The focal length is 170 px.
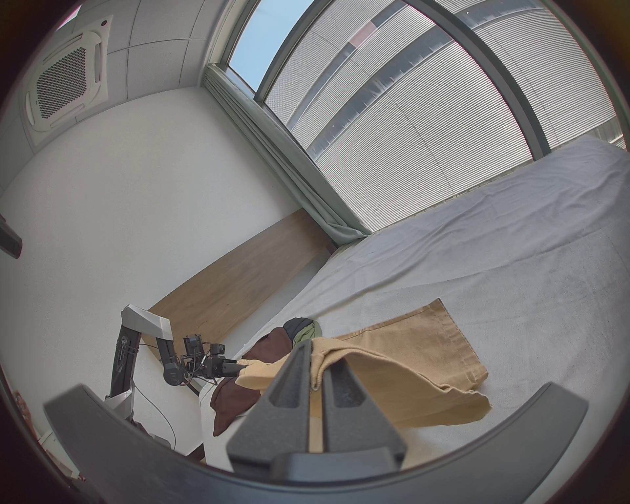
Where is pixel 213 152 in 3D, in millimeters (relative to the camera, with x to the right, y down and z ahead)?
(-827, -816, 1147)

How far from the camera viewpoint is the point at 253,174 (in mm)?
1315

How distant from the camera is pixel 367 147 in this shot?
1001 mm

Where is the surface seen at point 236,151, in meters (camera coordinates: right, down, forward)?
(-0.672, -0.874, 1.272)

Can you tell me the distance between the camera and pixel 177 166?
96.1 centimetres

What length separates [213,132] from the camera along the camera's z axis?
1186mm

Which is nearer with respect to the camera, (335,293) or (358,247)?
(335,293)

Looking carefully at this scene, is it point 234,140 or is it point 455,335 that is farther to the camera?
point 234,140

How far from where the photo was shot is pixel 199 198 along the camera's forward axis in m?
1.02

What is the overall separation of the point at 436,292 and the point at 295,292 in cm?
94.4

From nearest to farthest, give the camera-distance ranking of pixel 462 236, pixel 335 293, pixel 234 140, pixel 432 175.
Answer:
pixel 462 236
pixel 335 293
pixel 432 175
pixel 234 140

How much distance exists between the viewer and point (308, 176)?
4.053ft

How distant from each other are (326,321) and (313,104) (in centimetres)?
144.2

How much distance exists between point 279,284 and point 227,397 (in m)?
0.76

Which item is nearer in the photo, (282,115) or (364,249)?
(364,249)

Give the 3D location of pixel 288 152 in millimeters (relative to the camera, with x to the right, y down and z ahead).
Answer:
(-201, -775, 1204)

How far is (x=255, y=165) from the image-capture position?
4.413 ft

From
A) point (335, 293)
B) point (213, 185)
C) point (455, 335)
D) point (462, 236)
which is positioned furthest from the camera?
point (213, 185)

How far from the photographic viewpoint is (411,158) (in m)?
0.88

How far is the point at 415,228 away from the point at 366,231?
0.48 metres

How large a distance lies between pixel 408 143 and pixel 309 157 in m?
0.74

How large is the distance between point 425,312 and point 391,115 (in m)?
1.10

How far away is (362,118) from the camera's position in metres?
0.92
